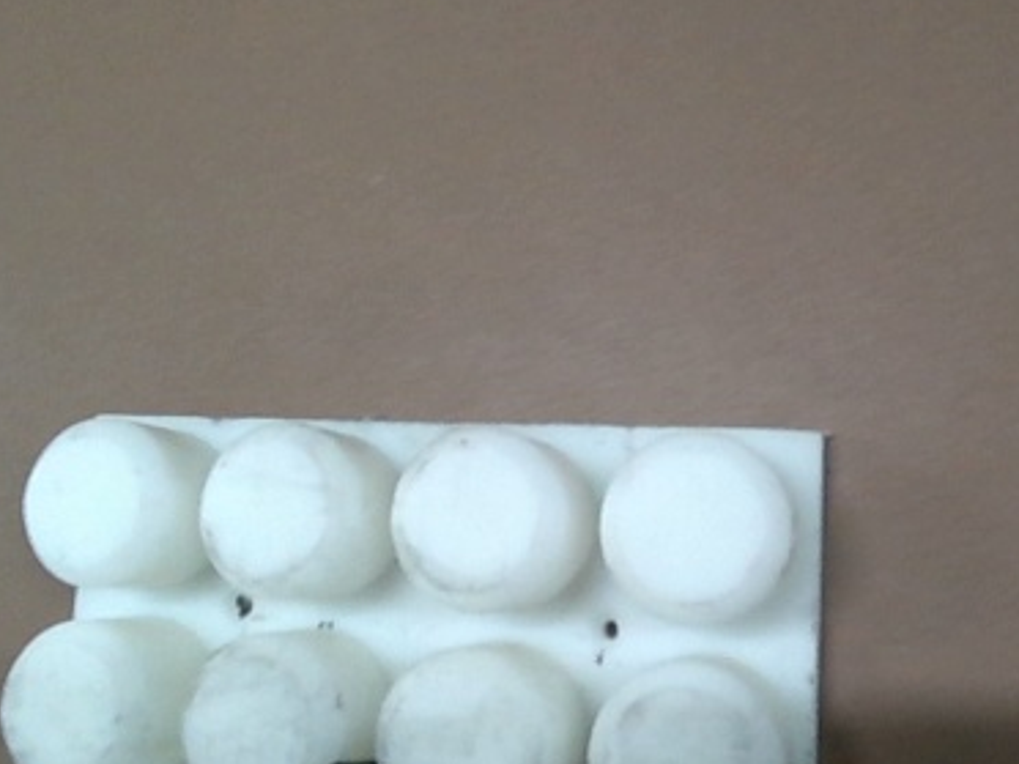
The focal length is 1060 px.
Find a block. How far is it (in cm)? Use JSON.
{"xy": [557, 625], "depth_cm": 16.6}
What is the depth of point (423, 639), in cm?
16.9
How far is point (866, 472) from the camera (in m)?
0.163
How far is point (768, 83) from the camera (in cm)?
17.5
